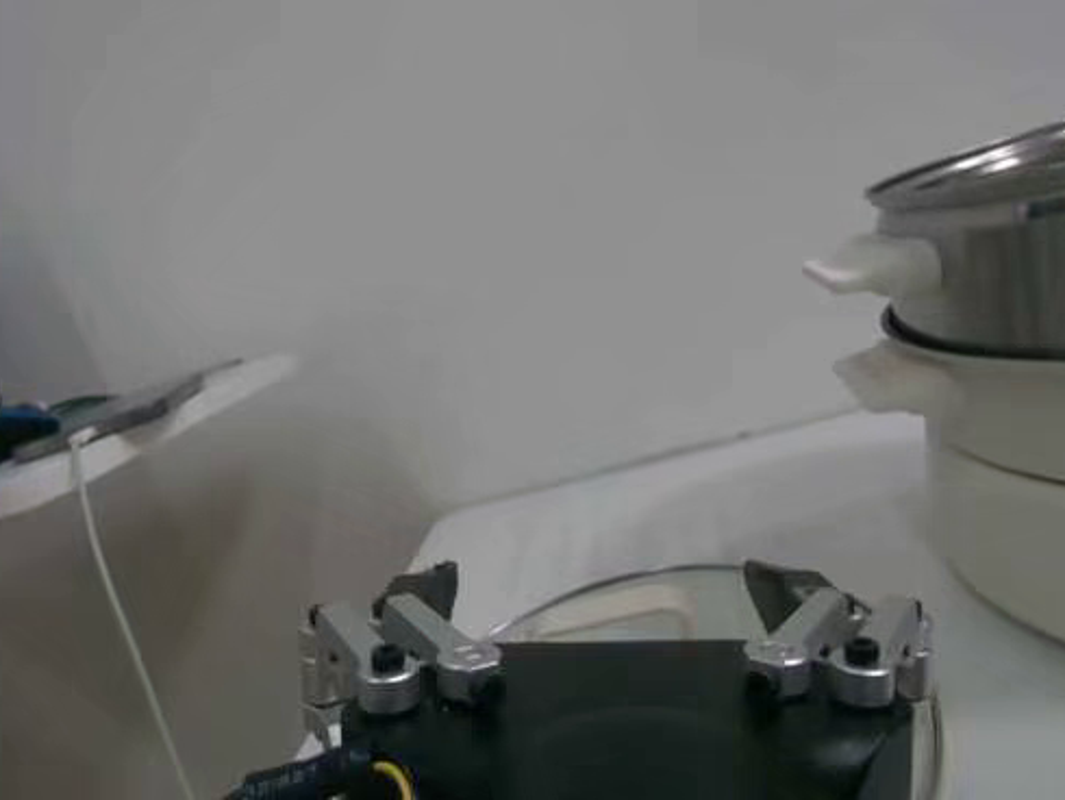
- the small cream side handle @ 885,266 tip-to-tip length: 6 cm
